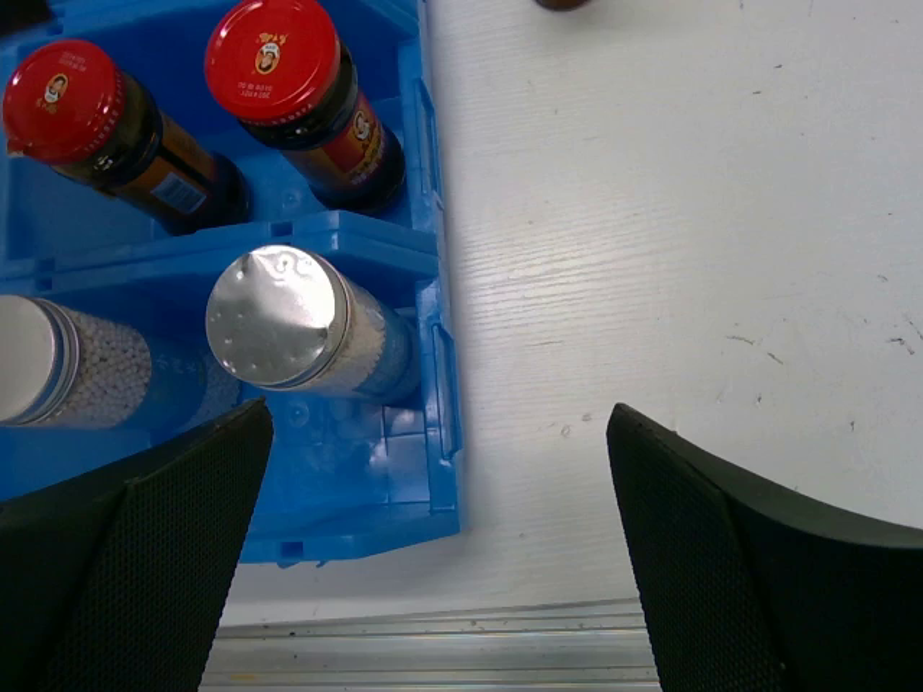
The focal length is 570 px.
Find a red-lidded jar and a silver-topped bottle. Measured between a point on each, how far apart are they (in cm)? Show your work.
Red-lidded jar: pixel (280, 71), depth ≈ 25.7 cm
Silver-topped bottle: pixel (290, 325), depth ≈ 22.0 cm
Offset across the image ≈ 11.9 cm
Depth offset = 25.7 − 22.0 = 3.7 cm
Distance = √(offset across the image² + depth offset²) = √(11.9² + 3.7²) = 12.5 cm
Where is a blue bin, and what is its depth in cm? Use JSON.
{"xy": [364, 482], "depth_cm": 36.0}
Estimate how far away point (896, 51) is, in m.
0.345
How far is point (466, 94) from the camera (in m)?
0.392
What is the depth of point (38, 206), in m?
0.321
